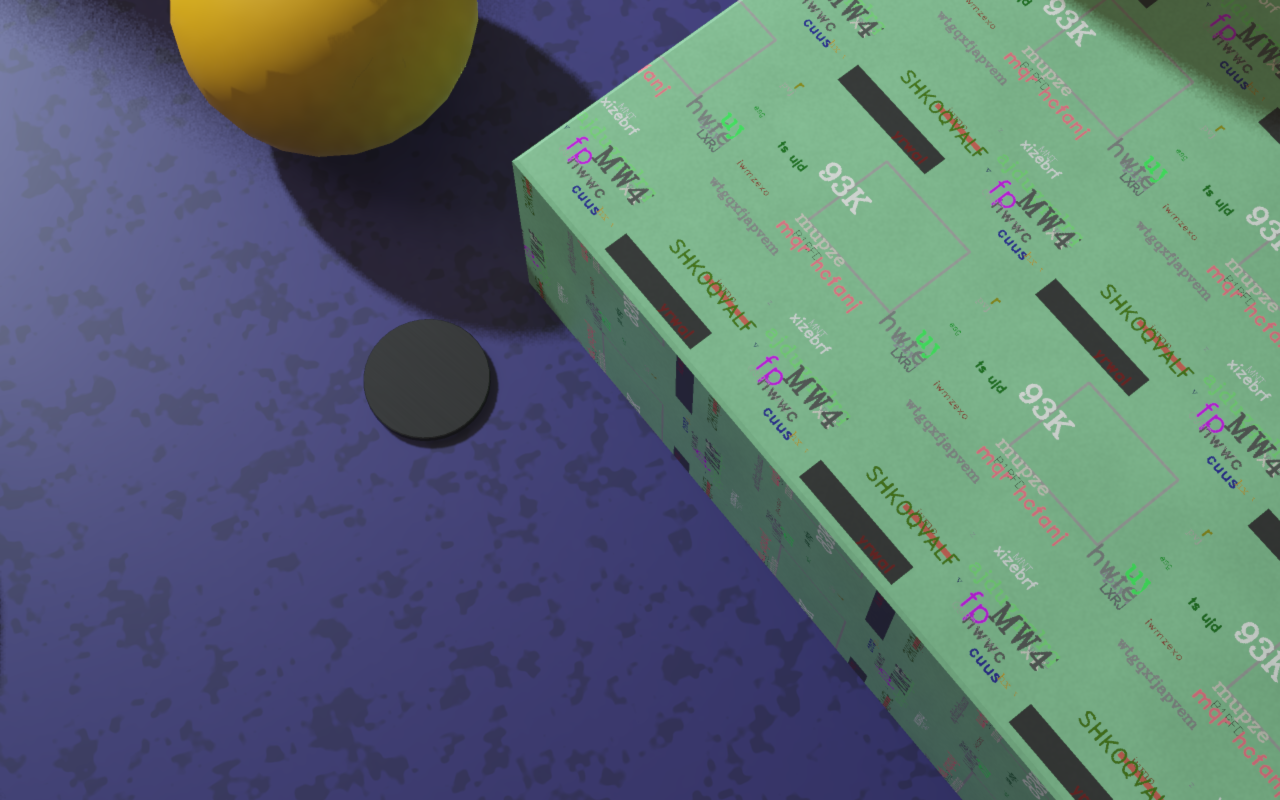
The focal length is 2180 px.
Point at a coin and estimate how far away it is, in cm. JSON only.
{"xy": [427, 380], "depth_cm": 43.1}
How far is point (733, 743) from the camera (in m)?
0.409
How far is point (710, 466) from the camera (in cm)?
40.6
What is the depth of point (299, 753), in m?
0.409
